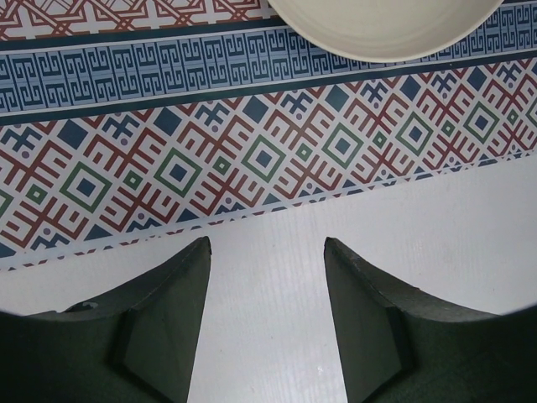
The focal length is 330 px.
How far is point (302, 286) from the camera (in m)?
0.260
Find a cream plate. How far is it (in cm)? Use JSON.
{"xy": [361, 29], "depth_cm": 23.3}
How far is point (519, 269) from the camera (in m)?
0.300
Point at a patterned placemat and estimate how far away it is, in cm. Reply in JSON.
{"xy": [105, 172], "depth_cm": 22.2}
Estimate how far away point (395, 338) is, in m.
0.065
